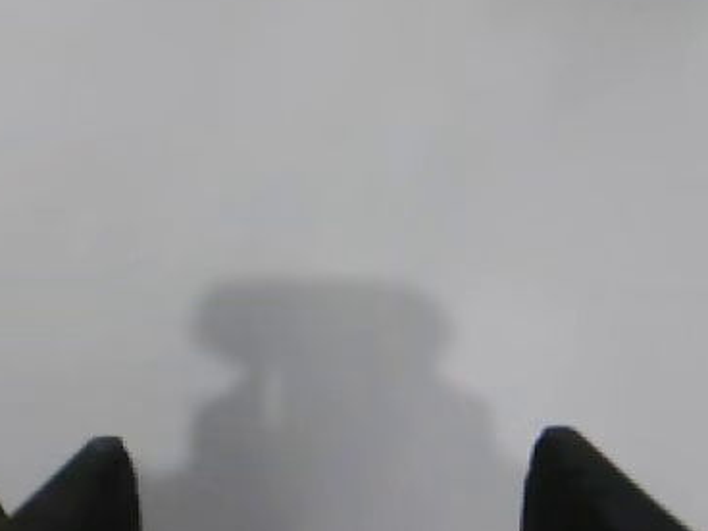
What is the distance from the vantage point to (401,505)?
0.309m

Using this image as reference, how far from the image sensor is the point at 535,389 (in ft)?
1.070

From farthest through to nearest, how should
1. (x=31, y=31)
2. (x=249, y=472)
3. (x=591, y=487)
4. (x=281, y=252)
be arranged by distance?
(x=31, y=31) → (x=281, y=252) → (x=249, y=472) → (x=591, y=487)

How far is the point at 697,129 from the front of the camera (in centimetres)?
37.0

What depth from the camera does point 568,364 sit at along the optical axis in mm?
330

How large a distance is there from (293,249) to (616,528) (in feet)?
0.839

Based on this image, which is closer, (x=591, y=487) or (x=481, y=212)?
(x=591, y=487)

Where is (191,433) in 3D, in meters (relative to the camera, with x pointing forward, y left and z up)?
(0.314, 0.054, -0.056)

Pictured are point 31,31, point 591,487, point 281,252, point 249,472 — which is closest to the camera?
point 591,487

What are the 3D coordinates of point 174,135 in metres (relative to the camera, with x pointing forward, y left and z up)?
(0.356, 0.067, 0.049)

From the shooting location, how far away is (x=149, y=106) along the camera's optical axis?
0.360 metres

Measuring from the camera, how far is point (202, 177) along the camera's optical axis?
0.349 metres

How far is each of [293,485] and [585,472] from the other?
21.6 cm

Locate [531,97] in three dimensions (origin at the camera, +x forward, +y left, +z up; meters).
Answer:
(0.371, -0.069, 0.065)

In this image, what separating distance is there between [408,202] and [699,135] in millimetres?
117

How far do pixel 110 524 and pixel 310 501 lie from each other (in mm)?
211

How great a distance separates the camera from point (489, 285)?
34.0cm

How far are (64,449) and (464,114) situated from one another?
7.50 inches

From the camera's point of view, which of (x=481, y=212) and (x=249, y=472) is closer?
(x=249, y=472)

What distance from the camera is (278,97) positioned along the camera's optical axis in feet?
1.195

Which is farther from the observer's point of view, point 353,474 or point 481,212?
point 481,212

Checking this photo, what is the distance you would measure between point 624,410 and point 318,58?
0.175m

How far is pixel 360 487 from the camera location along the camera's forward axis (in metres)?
0.310
